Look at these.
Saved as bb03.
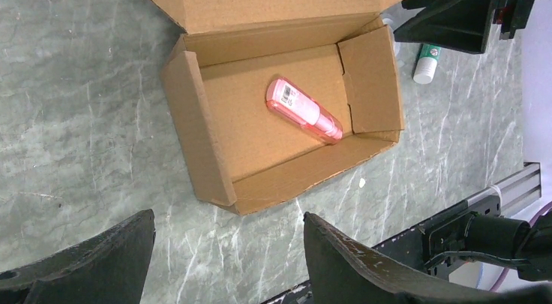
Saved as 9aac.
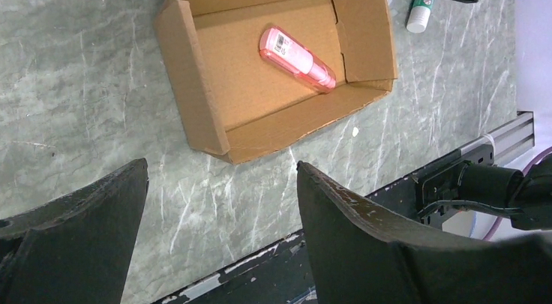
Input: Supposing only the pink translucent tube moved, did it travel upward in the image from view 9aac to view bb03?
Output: no
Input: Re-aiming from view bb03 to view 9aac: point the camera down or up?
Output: down
